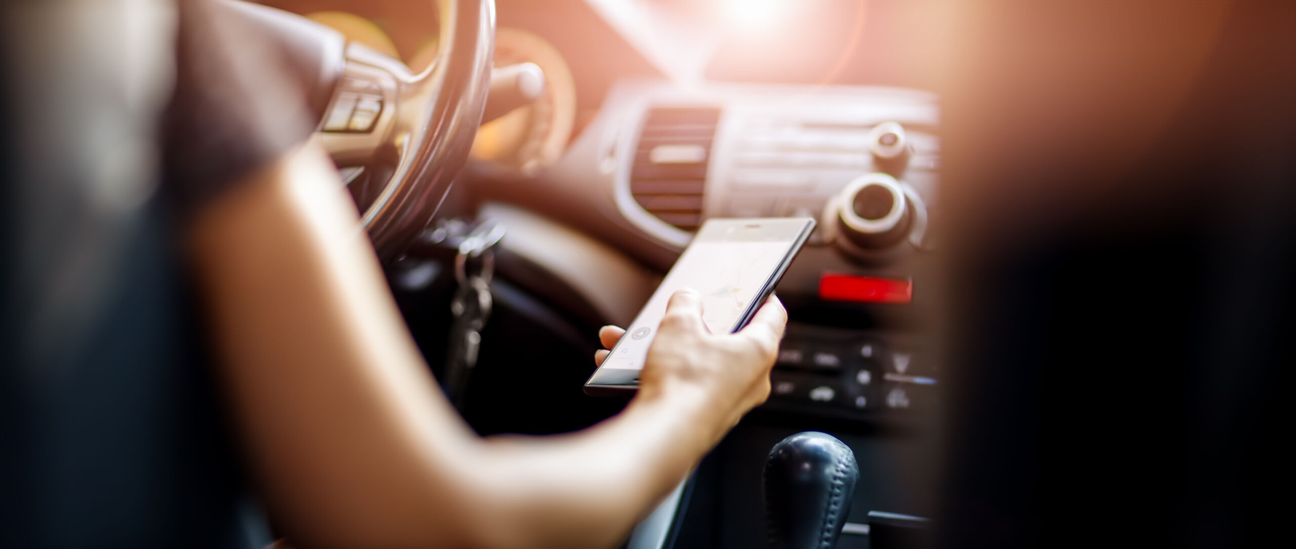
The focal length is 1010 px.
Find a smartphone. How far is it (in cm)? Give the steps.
Pixel: (722, 288)
Edge pixels: (584, 388), (810, 218)
Span in pixels = sqrt((810 - 584)**2 + (388 - 218)**2) = 283 px
Real span ~ 15.2 cm
Depth = focal length * real span / span in pixels = 1010 * 15.2 / 283 = 54.2 cm
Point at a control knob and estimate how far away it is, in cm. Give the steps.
Pixel: (874, 211)
Edge pixels: (862, 249), (884, 174)
Span in pixels = sqrt((884 - 862)**2 + (249 - 174)**2) = 78 px
Real span ~ 5.1 cm
Depth = focal length * real span / span in pixels = 1010 * 5.1 / 78 = 66.0 cm
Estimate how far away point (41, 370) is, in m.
0.314
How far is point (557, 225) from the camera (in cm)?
79.6
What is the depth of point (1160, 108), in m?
0.529
